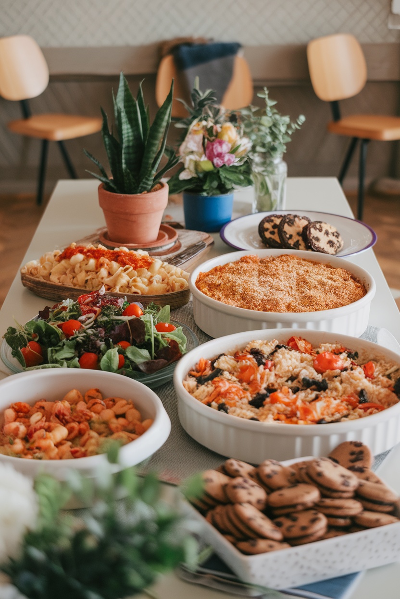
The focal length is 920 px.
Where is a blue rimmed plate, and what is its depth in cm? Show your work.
Location: (344, 226)
Opposite edges: (220, 229), (375, 233)
Span in the image = √((375 - 220)² + (233 - 229)²) = 155 px
Actual span ≈ 28.4 cm
Distance from the camera = focal length × actual span / span in the image = 920 × 28.4 / 155 = 168.6 cm
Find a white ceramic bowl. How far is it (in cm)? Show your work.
Location: (259, 320)
Opposite edges: (194, 304), (370, 302)
Span in the image = √((370 - 194)² + (304 - 302)²) = 176 px
Actual span ≈ 25.1 cm
Distance from the camera = focal length × actual span / span in the image = 920 × 25.1 / 176 = 131.2 cm
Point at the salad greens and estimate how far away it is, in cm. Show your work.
Location: (99, 336)
Opposite edges: (4, 336), (184, 336)
Span in the image = 184 - 4 = 180 px
Actual span ≈ 24.4 cm
Distance from the camera = focal length × actual span / span in the image = 920 × 24.4 / 180 = 124.7 cm
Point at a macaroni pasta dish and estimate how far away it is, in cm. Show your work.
Location: (107, 270)
Opposite edges: (27, 263), (188, 278)
Span in the image = √((188 - 27)² + (278 - 263)²) = 162 px
Actual span ≈ 25.8 cm
Distance from the camera = focal length × actual span / span in the image = 920 × 25.8 / 162 = 146.5 cm
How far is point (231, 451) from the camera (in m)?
1.088
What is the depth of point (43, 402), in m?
1.132
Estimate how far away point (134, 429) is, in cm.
109.4
